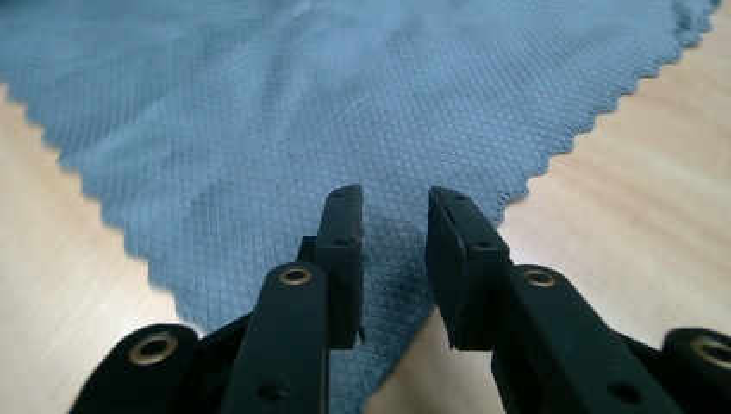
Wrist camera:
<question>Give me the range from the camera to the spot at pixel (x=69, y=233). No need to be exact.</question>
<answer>Close to 0.16m.</answer>
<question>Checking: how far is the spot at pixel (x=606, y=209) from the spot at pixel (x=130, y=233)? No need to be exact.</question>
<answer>~0.20m</answer>
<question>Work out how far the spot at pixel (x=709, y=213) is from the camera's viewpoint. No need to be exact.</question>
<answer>The depth is 0.16m.</answer>
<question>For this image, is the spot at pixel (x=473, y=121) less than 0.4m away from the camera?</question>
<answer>Yes</answer>
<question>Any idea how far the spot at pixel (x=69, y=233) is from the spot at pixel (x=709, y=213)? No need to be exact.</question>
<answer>Looks like 0.27m.</answer>
